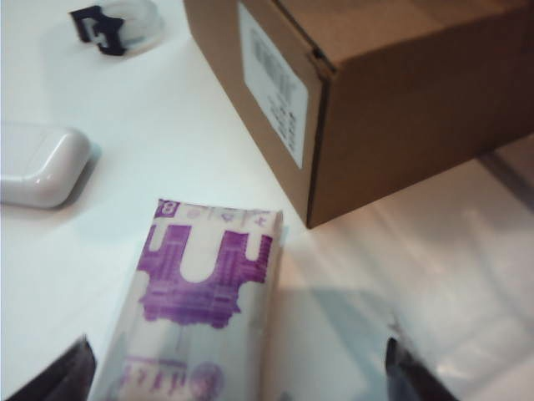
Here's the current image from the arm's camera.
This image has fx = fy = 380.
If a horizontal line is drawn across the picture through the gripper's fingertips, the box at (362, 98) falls above it.
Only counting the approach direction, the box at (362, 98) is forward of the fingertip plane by 0.054m.
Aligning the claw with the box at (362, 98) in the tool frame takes 0.036m to the right and 0.050m up.
